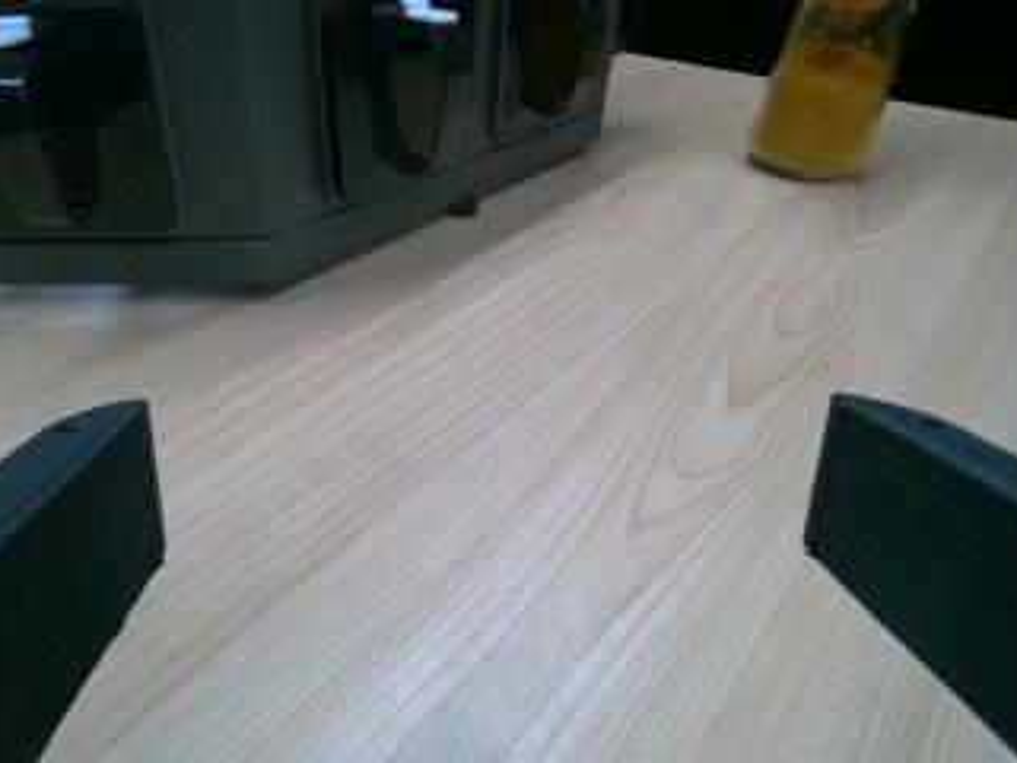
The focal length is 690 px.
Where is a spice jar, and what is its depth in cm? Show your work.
Position in the image: (834, 87)
Edge pixels: (775, 63), (886, 102)
Size in the image = √((886 − 775)² + (102 − 63)²) = 118 px
True size ≈ 6.4 cm
Depth = focal length × true size / size in the image = 690 × 6.4 / 118 = 37.4 cm
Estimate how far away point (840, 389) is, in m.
0.248
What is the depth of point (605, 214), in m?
0.372
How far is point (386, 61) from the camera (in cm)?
26.2
